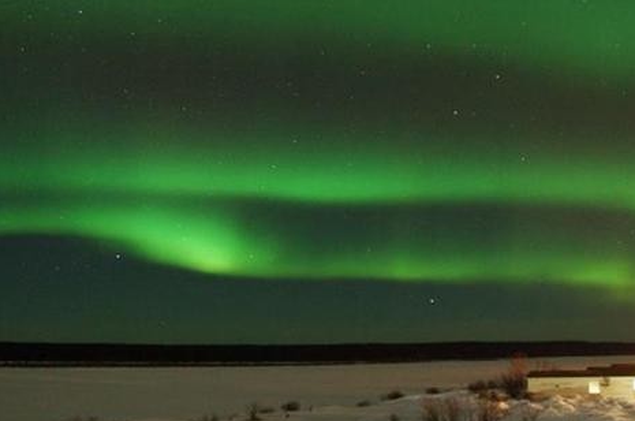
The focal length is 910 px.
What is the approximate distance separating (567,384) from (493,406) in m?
16.1

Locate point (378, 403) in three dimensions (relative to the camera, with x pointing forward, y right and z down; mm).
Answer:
(46587, 3158, 9914)

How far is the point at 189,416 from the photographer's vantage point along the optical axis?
4480cm

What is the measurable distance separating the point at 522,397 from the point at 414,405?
9.17 m

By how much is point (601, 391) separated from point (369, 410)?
601 inches

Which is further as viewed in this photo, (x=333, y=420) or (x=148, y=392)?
(x=148, y=392)

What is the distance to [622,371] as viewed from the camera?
50.7m

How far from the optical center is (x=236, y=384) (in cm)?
7705

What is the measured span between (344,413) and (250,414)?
4.22 meters

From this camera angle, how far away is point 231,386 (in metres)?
74.9

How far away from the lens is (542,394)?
5035cm

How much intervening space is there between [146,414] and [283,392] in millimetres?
20910

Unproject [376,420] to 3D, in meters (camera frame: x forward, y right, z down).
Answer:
(36.68, 2.37, 8.46)

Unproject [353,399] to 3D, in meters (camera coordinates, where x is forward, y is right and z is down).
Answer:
(56.21, 2.20, 11.70)

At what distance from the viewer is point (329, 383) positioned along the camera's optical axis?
3151 inches

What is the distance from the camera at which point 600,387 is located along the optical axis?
4942cm

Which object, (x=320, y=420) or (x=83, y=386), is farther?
(x=83, y=386)

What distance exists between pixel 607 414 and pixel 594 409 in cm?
352

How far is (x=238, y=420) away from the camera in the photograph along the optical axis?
3902cm

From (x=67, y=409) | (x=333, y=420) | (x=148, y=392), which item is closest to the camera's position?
(x=333, y=420)

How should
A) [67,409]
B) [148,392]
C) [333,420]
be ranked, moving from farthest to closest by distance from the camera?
[148,392] → [67,409] → [333,420]

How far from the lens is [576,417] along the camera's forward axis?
33.9 metres

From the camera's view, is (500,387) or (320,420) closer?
(320,420)
